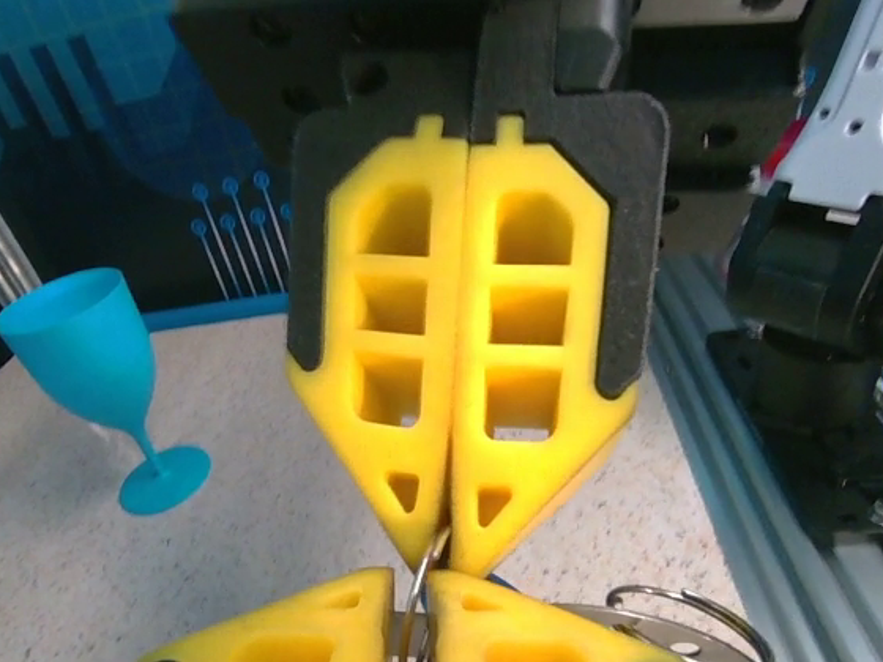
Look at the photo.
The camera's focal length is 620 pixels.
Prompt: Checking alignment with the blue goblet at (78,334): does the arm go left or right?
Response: left

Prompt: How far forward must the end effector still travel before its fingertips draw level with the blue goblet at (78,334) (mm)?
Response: 269

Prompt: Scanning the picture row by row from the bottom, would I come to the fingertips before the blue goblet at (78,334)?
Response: yes

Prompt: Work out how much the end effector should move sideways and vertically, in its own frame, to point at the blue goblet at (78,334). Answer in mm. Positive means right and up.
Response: -202, -72

